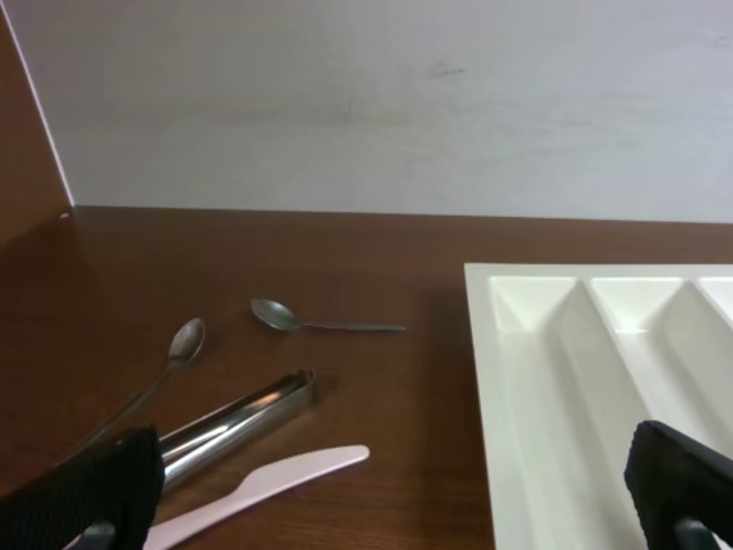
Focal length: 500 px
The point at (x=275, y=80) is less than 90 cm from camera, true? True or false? True.
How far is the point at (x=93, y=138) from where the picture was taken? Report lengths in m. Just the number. 0.664
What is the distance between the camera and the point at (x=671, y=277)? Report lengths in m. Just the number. 0.365
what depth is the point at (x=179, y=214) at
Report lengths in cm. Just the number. 67.3
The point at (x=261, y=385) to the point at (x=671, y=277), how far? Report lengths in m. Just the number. 0.321
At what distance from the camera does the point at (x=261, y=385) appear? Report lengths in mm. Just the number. 371
